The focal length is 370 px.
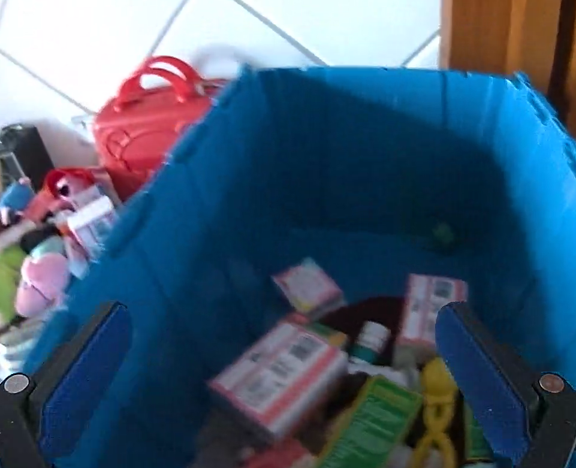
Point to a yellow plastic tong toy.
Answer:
[436, 422]

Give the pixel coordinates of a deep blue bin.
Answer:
(352,159)

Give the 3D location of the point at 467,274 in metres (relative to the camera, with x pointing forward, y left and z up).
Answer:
(0.496, -0.264, -0.065)

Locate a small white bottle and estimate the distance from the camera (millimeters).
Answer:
[370,338], 411 millimeters

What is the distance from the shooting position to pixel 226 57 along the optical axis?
674mm

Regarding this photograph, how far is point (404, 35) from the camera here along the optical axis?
0.532 m

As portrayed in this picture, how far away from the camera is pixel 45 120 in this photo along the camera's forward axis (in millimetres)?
803

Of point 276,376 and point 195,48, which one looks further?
point 195,48

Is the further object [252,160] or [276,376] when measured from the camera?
[252,160]

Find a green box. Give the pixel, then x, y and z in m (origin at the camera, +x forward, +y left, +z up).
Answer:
[352,452], at (0.265, -0.053, -0.184)

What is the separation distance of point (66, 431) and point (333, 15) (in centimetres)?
65.8

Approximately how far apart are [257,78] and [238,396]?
384 mm

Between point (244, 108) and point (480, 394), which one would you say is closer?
point (480, 394)

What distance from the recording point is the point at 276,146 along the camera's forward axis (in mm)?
527

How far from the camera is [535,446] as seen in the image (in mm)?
51

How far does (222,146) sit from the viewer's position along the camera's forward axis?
38.3 cm

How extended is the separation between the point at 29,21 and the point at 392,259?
0.948 metres

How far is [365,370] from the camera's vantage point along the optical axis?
1.192ft

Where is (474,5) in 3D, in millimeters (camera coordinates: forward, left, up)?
(446, -301, 355)

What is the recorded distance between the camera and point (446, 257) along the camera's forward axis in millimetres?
529

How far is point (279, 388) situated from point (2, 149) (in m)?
0.882
